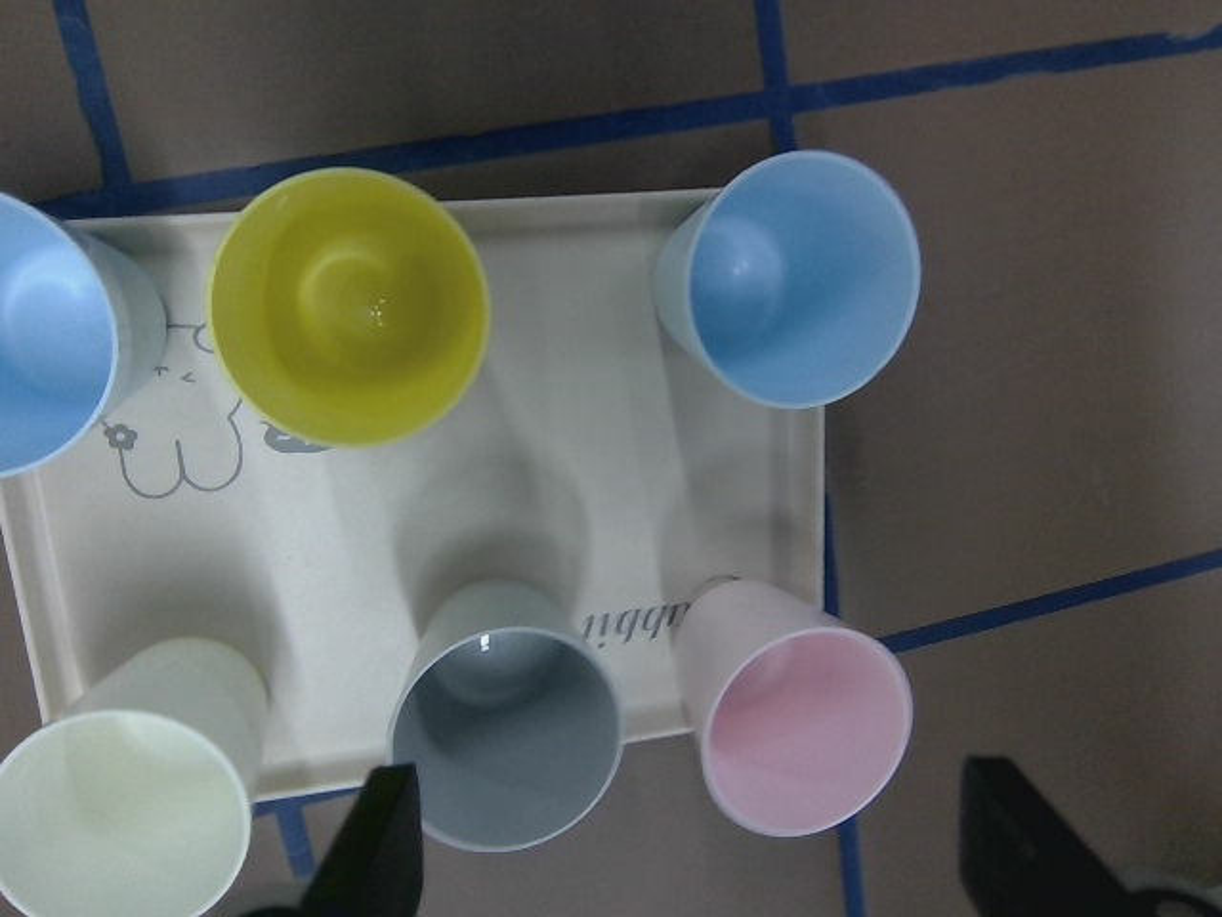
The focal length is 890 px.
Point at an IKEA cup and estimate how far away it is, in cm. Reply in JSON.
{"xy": [787, 285], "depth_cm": 34.1}
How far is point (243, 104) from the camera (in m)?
0.305
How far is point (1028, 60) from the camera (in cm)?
35.9
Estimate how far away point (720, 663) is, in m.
0.305
